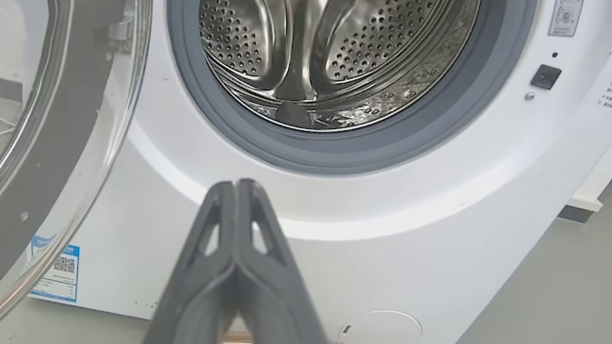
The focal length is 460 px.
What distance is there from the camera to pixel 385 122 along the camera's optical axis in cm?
54.9

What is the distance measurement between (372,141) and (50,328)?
496mm

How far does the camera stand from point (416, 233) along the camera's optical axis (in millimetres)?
566

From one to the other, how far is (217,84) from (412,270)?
1.100 ft

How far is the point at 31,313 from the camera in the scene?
60.4 cm

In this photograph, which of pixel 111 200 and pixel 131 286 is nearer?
pixel 111 200

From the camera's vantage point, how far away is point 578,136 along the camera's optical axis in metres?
0.507

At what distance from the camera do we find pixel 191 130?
48.9 cm

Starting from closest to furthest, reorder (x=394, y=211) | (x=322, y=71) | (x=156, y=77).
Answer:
(x=156, y=77) → (x=394, y=211) → (x=322, y=71)

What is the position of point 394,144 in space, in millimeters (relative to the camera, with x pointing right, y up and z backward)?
(96, 30, -522)

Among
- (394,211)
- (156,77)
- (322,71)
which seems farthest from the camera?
(322,71)

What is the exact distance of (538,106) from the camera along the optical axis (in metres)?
0.505

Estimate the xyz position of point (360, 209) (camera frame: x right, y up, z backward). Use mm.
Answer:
(63, -44, -560)

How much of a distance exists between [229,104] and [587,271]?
1045mm

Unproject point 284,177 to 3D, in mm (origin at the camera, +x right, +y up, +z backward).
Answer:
(-24, -6, -529)

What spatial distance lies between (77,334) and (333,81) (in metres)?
0.596

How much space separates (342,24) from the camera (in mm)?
810

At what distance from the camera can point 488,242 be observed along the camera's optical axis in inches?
22.94

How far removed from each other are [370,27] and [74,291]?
62.0cm

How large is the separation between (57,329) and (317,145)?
436mm

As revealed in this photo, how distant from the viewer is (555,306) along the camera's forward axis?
101.3cm

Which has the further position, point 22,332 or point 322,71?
point 322,71
